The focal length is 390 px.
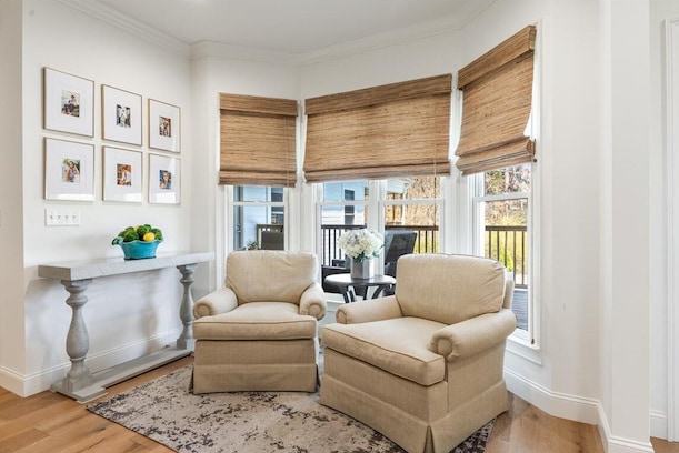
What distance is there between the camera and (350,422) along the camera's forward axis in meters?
2.19

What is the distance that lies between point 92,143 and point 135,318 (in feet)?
4.68

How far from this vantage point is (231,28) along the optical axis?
3.29m

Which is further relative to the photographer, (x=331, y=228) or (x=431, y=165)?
(x=331, y=228)

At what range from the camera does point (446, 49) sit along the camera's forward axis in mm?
3146

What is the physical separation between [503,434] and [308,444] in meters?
1.05

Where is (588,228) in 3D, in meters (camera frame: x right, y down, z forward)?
(1.42, 0.01, 2.22)

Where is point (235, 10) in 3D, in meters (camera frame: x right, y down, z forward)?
(-0.81, -1.67, 3.01)

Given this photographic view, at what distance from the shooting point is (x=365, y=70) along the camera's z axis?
3.52 metres

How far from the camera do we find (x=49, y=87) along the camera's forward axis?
103 inches

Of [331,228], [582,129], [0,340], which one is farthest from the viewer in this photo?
[331,228]

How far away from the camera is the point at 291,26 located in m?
3.25

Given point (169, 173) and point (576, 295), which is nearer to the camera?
point (576, 295)

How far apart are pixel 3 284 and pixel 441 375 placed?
115 inches

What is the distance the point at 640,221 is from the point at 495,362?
1027mm

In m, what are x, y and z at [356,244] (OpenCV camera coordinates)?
(0.13, 0.15, 3.10)

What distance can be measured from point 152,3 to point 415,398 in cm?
324

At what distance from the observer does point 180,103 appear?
3619 millimetres

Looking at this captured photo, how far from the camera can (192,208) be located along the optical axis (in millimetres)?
3716

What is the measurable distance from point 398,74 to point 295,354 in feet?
8.01

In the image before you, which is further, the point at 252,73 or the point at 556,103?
the point at 252,73

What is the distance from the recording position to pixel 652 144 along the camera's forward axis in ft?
6.59

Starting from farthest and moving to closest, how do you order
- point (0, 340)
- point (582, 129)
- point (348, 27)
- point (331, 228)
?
point (331, 228) > point (348, 27) > point (0, 340) > point (582, 129)
